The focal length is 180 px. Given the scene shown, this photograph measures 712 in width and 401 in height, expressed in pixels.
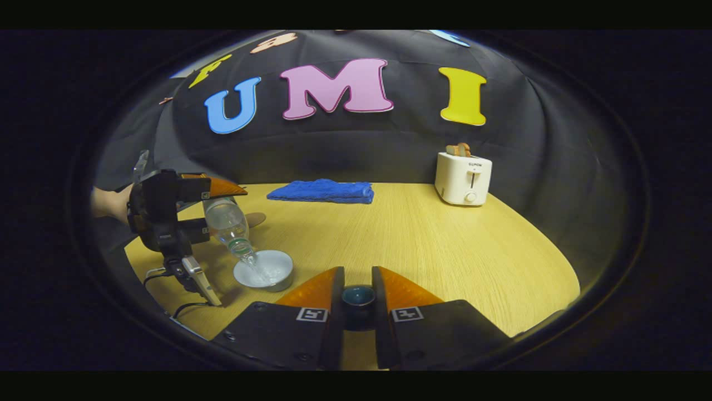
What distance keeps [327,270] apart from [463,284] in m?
0.200

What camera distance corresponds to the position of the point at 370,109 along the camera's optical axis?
50.5cm

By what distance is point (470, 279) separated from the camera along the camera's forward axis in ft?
0.674

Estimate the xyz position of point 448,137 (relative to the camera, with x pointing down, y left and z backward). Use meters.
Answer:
(-0.267, -0.321, -0.525)

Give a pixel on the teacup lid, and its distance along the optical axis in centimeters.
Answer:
[357,296], 10.3 centimeters

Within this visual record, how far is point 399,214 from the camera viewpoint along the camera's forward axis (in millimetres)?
430

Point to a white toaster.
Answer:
(463, 178)

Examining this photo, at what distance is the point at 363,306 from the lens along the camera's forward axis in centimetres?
9.3

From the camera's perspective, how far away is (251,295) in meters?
0.190

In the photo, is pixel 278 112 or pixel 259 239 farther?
pixel 278 112

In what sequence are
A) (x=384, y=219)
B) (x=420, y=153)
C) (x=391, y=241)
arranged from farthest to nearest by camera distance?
(x=420, y=153) > (x=384, y=219) > (x=391, y=241)

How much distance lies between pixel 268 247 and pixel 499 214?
22.92 inches

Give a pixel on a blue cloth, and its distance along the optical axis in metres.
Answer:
(321, 191), 0.552 metres

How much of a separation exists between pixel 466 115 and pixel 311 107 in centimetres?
54.9

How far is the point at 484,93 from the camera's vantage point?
397 millimetres

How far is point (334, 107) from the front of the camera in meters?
0.510

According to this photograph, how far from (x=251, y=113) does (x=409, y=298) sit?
2.529 feet

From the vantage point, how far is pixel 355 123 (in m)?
0.540

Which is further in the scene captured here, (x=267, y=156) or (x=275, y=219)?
(x=267, y=156)

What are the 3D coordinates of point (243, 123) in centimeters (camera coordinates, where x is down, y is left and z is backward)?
(-36.7, 45.6, -53.4)
